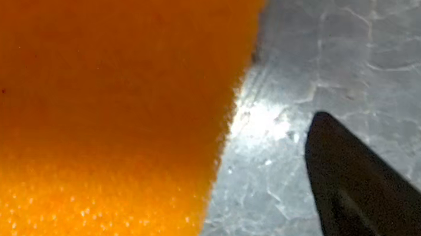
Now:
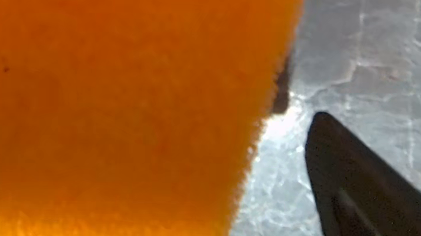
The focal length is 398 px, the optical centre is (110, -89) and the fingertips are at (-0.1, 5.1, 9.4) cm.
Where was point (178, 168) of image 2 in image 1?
[153, 178]
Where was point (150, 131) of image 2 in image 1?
[126, 145]
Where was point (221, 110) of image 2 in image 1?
[189, 127]
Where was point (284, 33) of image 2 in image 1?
[241, 60]
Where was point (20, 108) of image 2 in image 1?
[14, 124]
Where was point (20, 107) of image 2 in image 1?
[13, 123]
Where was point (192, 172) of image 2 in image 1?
[164, 182]
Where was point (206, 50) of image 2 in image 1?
[175, 74]
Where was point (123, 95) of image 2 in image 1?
[103, 113]
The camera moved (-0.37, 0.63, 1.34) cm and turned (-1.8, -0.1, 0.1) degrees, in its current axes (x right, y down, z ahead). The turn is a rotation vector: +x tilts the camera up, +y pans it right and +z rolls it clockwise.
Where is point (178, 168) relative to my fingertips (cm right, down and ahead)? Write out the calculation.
In image 1: (153, 178)
Lens distortion: small
Corrected for the turn = (153, 178) rotated by (1.8, 0.1, -0.1) degrees = (153, 160)
Shift in x = 153 - 178 = -25 px
Pixels from centre = 153 - 110 = 43 px
Depth = (focal length * move right - pixels from centre * move ahead) / shift = (398 * (-0.37) - 43 * 1.34) / (-25) = (-147.26 - 57.62) / (-25) = -204.88 / (-25) = 8.2 cm
Right of the camera ~ 1.4 cm
Down from the camera ~ 5.0 cm
Offset = (right, down, depth) - fingertips = (1.4, 5.0, 8.2) - (-0.1, 5.1, 9.4) = (1.5, -0.1, -1.2) cm
Would closing now pinch that exact spot? yes
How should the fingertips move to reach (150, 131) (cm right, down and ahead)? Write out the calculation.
In image 1: (126, 145)
Lens distortion: small
Corrected for the turn = (126, 145) rotated by (1.8, 0.1, -0.1) degrees = (127, 128)
Shift in x = 127 - 150 = -23 px
Pixels from centre = 127 - 110 = 17 px
Depth = (focal length * move right - pixels from centre * move ahead) / shift = (398 * (-0.37) - 17 * 1.34) / (-23) = (-147.26 - 22.78) / (-23) = -170.04 / (-23) = 7.4 cm
Right of the camera ~ 0.7 cm
Down from the camera ~ 3.8 cm
Offset = (right, down, depth) - fingertips = (0.7, 3.8, 7.4) - (-0.1, 5.1, 9.4) = (0.8, -1.3, -2.0) cm
Would closing now pinch that exact spot? no
